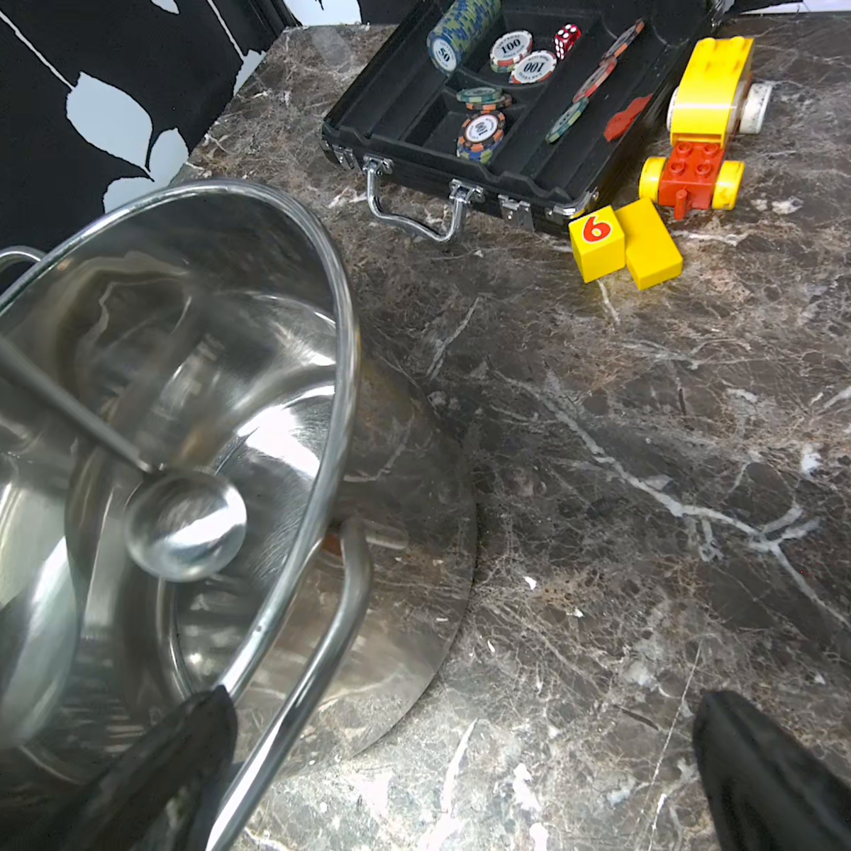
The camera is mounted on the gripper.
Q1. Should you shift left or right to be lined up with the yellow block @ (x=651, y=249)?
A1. Right.

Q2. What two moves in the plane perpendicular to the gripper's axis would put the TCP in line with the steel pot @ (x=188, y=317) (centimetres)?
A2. 16.3 centimetres left, then 2.1 centimetres up.

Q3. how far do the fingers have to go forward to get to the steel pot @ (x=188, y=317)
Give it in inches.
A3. 8.7 inches.

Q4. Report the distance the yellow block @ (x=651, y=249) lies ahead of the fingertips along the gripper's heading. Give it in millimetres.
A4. 269 millimetres.

